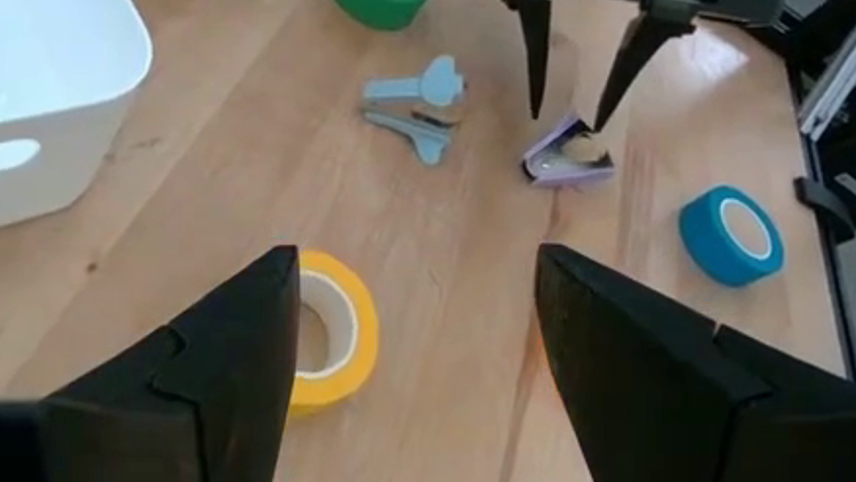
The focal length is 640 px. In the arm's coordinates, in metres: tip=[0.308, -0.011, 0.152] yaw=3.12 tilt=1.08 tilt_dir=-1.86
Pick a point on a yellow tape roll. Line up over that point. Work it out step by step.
Yellow tape roll: at (335, 294)
Going straight down, the gripper lands at: (186, 459)
Error right in the picture: about 0.045 m
Error up in the picture: about 0.061 m
Picture right, in the arm's axes = (cos(yaw), sin(yaw)) = (cos(3.12), sin(3.12)) = (-1.000, 0.022)
Picture up, in the arm's axes = (-sin(yaw), cos(yaw)) = (-0.022, -1.000)
Move = error right * picture right + error up * picture up = 0.045 * (-1.000, 0.022) + 0.061 * (-0.022, -1.000) = (-0.046, -0.060) m
Target = tip + move = (0.308, -0.011) + (-0.046, -0.060) = (0.262, -0.071) m
Distance to move = sqrt((-0.046)^2 + (-0.060)^2) = 0.076 m
Already lined up (within 0.02 m)? 0.076 >= 0.02, so no
